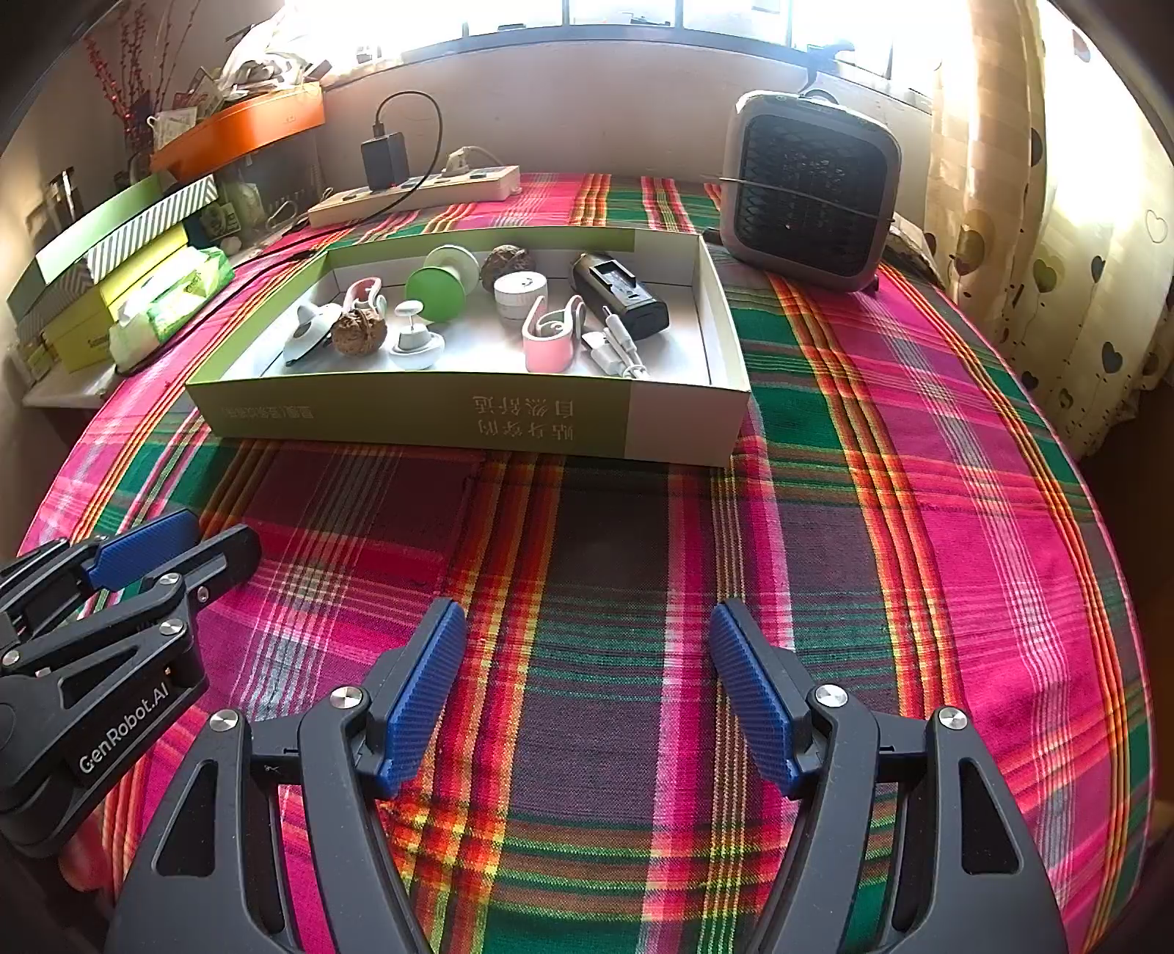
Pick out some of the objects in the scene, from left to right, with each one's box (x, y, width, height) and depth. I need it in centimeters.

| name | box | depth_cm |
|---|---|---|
| green cardboard box lid | [186, 225, 564, 242] | 14.4 |
| white suction hook | [282, 302, 61, 63] | 19.1 |
| white power strip | [308, 165, 213, 62] | 37.2 |
| brown walnut | [331, 307, 56, 50] | 18.7 |
| black power adapter | [361, 123, 48, 69] | 36.1 |
| white suction hook | [391, 299, 54, 72] | 18.2 |
| green round container | [405, 266, 61, 56] | 20.6 |
| brown walnut | [480, 244, 56, 50] | 21.7 |
| white round container | [494, 272, 53, 63] | 20.2 |
| pink plastic clip | [522, 295, 64, 79] | 17.7 |
| black battery charger | [571, 252, 98, 89] | 20.2 |
| white cable | [583, 332, 43, 44] | 18.7 |
| white cable | [604, 309, 44, 70] | 18.4 |
| gray space heater | [721, 91, 180, 200] | 20.8 |

